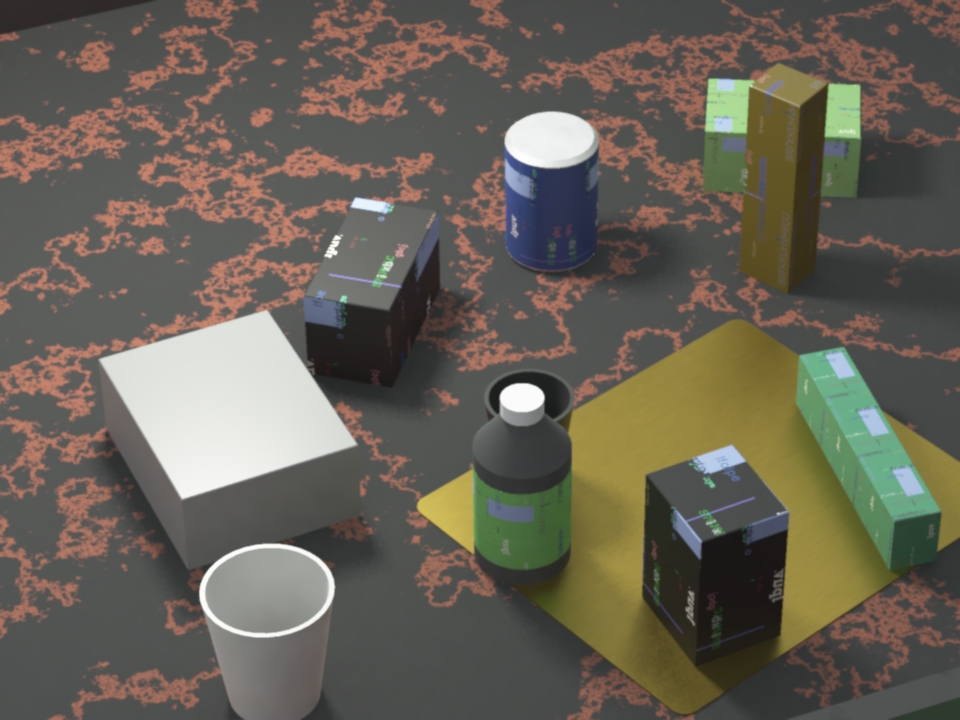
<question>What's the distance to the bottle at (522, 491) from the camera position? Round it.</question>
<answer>2.1 m</answer>
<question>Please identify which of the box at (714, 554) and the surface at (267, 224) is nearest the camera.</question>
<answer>the box at (714, 554)</answer>
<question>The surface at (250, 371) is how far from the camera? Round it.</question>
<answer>2.3 m</answer>
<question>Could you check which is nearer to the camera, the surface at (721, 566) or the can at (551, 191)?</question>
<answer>the surface at (721, 566)</answer>
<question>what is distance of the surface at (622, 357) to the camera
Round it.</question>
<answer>2.4 m</answer>
